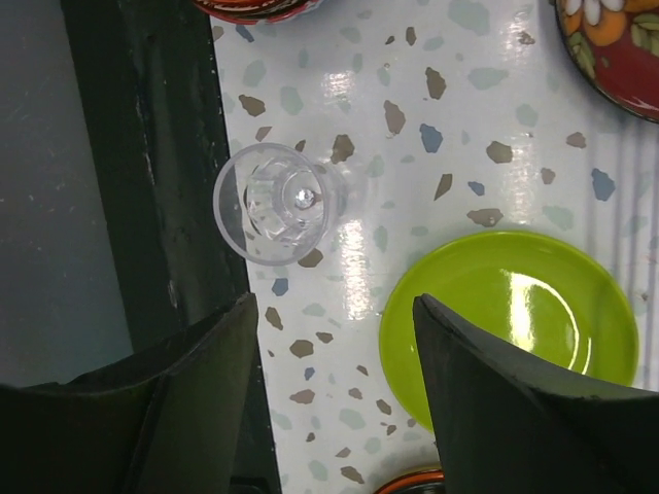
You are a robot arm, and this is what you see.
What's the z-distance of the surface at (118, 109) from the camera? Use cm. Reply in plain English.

Somewhere near 29.1 cm.

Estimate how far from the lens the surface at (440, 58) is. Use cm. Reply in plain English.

Maybe 24.0 cm.

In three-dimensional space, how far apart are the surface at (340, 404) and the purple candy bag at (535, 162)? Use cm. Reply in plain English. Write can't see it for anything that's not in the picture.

can't see it

